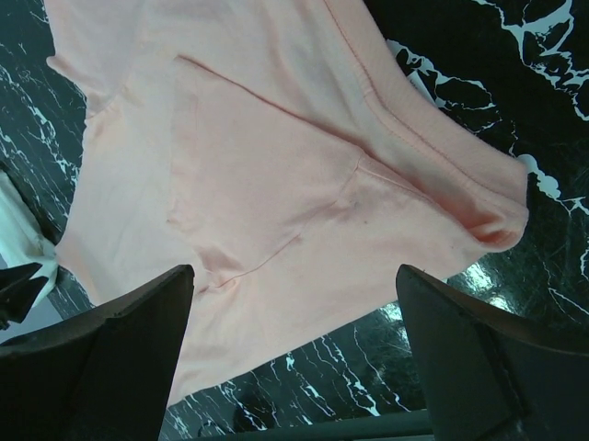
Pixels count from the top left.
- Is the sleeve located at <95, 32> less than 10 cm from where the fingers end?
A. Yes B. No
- B
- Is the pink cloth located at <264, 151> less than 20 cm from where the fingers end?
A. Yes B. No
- A
